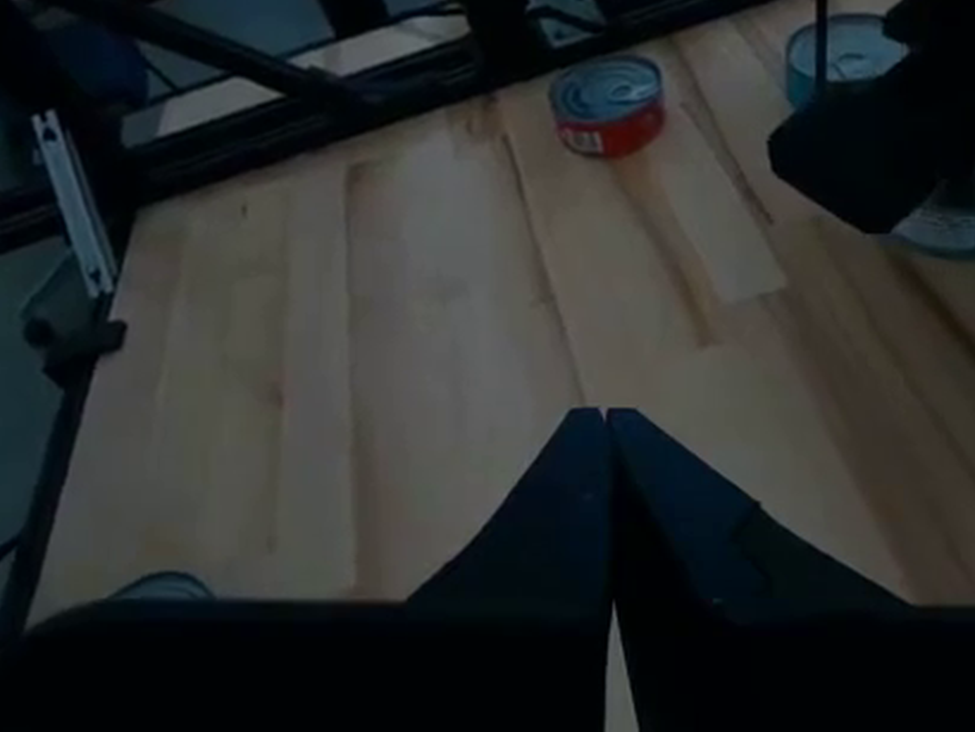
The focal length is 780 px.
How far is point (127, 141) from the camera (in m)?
0.738
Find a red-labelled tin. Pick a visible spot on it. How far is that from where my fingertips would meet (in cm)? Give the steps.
Where the fingertips would meet: at (599, 439), depth ~ 10.9 cm
Red-labelled tin: at (609, 91), depth ~ 58.4 cm
Forward = object depth - fingertip depth = 58.4 - 10.9 = 47.5 cm
Right of the fingertips ~ 5.3 cm
Down from the fingertips ~ -18.2 cm
Straight-line distance = sqrt(forward**2 + right**2 + down**2) = sqrt(47.5**2 + 5.3**2 + (-18.2)**2) = 51.1 cm
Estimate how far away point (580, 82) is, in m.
0.603
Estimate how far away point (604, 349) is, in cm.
46.4
